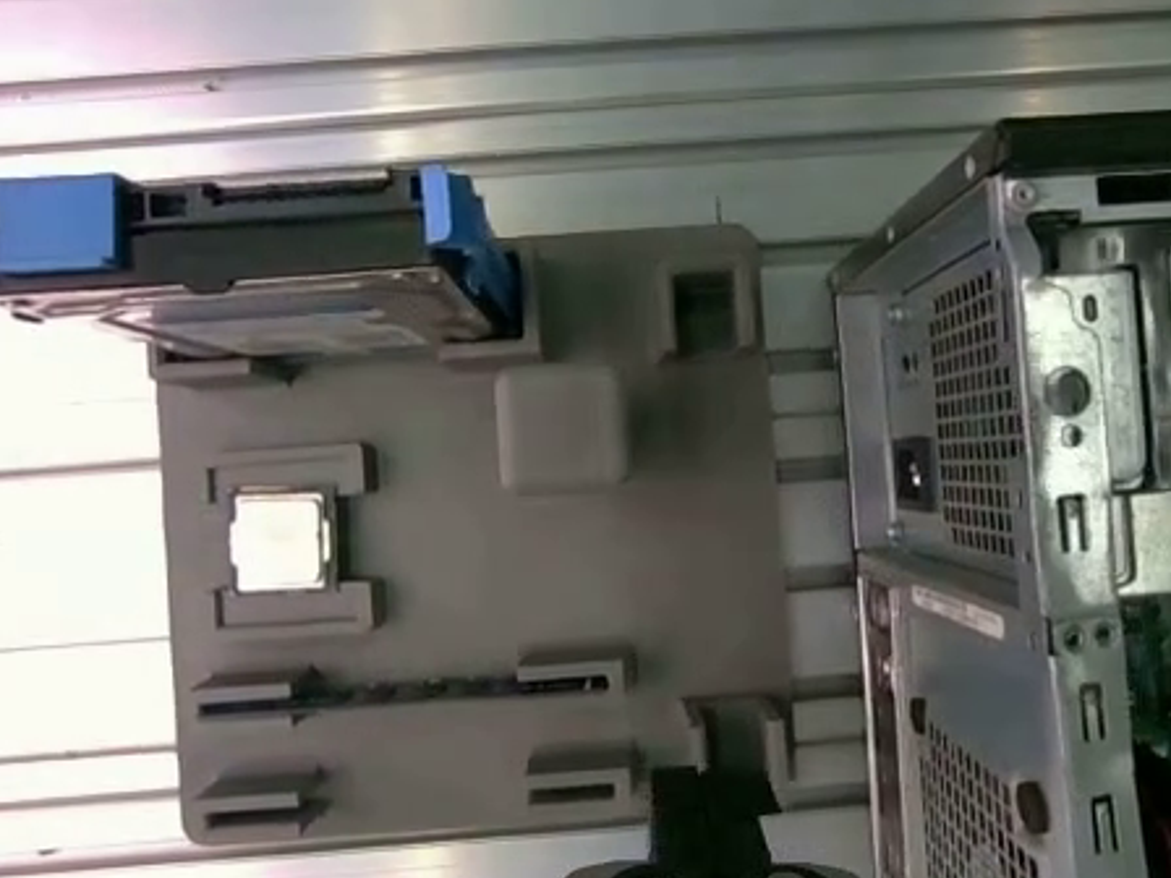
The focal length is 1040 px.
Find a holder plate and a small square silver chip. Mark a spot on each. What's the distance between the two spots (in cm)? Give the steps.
Holder plate: at (463, 565), depth ≈ 36.7 cm
Small square silver chip: at (286, 542), depth ≈ 35.4 cm
Offset across the image ≈ 6.0 cm
Depth offset = 36.7 − 35.4 = 1.3 cm
Straight-line distance = √(offset across the image² + depth offset²) = √(6.0² + 1.3²) = 6.1 cm
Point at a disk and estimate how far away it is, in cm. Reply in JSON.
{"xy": [239, 273], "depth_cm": 22.3}
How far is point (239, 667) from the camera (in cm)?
36.2
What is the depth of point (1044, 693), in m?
0.209
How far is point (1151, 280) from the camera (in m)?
0.213
